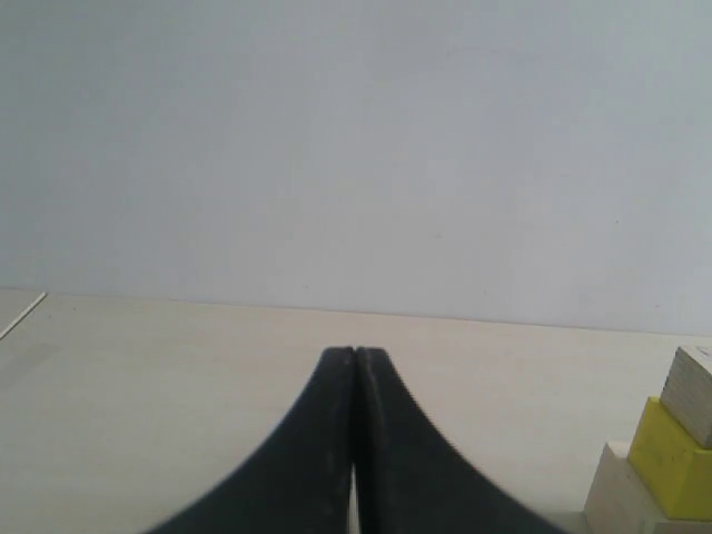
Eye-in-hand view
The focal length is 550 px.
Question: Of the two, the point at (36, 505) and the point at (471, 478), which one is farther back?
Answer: The point at (36, 505).

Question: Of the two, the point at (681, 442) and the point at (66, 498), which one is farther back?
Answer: The point at (66, 498).

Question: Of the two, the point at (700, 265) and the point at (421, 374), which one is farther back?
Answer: The point at (700, 265).

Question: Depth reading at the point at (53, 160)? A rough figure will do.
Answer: 69 centimeters.

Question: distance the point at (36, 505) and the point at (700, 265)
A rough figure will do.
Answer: 81 centimeters.

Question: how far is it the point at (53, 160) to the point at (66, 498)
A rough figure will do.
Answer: 41 centimeters.

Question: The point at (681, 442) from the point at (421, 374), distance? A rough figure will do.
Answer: 31 centimeters.

